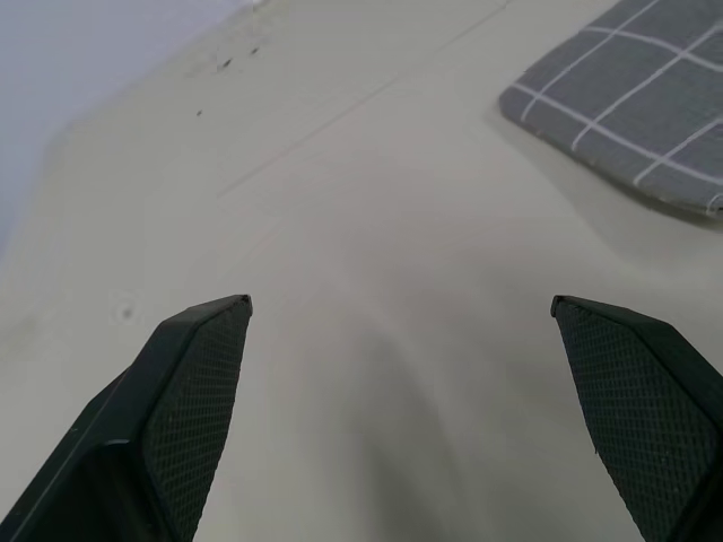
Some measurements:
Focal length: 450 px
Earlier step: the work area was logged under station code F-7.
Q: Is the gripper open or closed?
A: It is open.
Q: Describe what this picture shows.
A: Two dark, textured gripper fingers reach over a pale, marked surface, with part of a grey fabric item with white grid lines at the upper right.
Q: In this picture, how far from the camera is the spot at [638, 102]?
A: 0.170 m
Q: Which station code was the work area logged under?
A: Station code F-7.
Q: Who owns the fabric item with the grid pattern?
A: The photo can't tell us that.
